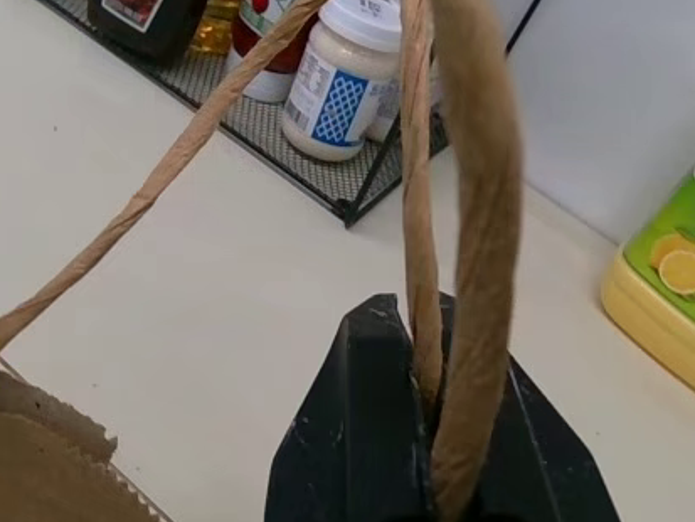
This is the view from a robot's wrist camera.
| camera distance difference the spot at pixel (96, 59) vs the spot at pixel (525, 406) | 0.354 m |
| the spot at pixel (551, 310) depth | 0.423 m |
| camera-to-spot at pixel (81, 21) distance | 0.437 m |
| lens-to-spot at pixel (150, 74) distance | 0.427 m |
